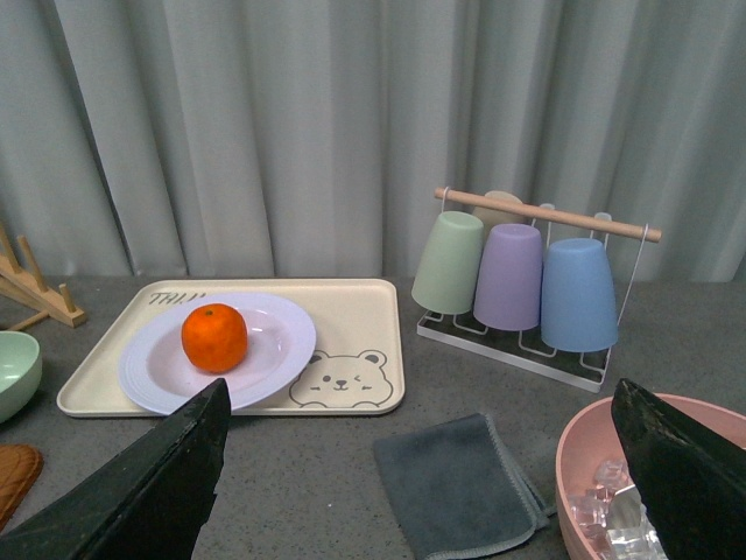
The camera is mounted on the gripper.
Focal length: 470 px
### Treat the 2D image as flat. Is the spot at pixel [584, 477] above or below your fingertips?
below

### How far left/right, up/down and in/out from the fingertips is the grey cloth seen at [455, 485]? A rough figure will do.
64mm right, 290mm down, 191mm forward

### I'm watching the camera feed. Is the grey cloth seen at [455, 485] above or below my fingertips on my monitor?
below

